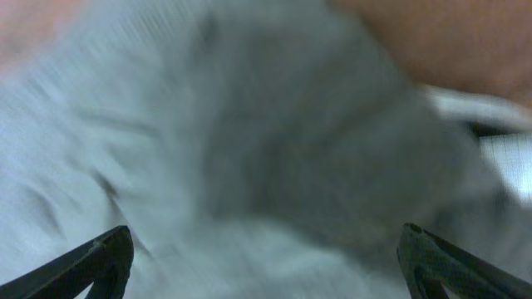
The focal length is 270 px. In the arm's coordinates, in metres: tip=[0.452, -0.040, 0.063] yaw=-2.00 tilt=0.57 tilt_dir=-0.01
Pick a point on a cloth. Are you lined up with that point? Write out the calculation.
Cloth: at (219, 124)
Where the gripper would land: (294, 215)
Gap right in the picture ≈ -0.049 m
Gap up in the picture ≈ 0.058 m
Picture right, in the arm's axes = (cos(yaw), sin(yaw)) = (cos(-2.00), sin(-2.00)) = (-0.416, -0.909)
Picture up, in the arm's axes = (-sin(yaw), cos(yaw)) = (0.909, -0.416)
Move = gap right × picture right + gap up × picture up = -0.049 × (-0.416, -0.909) + 0.058 × (0.909, -0.416) = (0.073, 0.020) m
New position = tip + move = (0.452, -0.040) + (0.073, 0.020) = (0.525, -0.020) m
Distance to move = √(0.073² + 0.020²) = 0.076 m
Lined up (within 0.02 m)? 0.076 ≥ 0.02, so no
